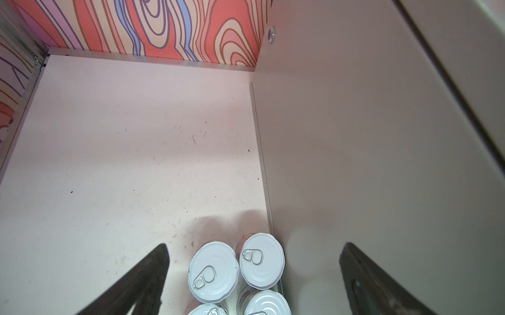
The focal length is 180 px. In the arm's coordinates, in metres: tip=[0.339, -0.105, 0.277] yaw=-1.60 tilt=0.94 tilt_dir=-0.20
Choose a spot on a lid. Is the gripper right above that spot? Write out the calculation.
Lid: at (213, 278)
Where the gripper would land: (222, 250)
Offset right in the image ~ -0.012 m
Offset up in the image ~ -0.034 m
Image right, in the arm's axes = (cos(yaw), sin(yaw)) = (cos(-1.60), sin(-1.60)) = (-0.029, -1.000)
Image up, in the arm's axes = (-sin(yaw), cos(yaw)) = (1.000, -0.029)
Move = offset right * image right + offset up * image up = -0.012 * (-0.029, -1.000) + (-0.034) * (1.000, -0.029) = (-0.034, 0.013) m
Target = tip + move = (0.339, -0.105) + (-0.034, 0.013) = (0.305, -0.092) m
Length of the move = sqrt((-0.034)**2 + 0.013**2) = 0.036 m
Lined up (within 0.02 m)? 0.036 >= 0.02, so no
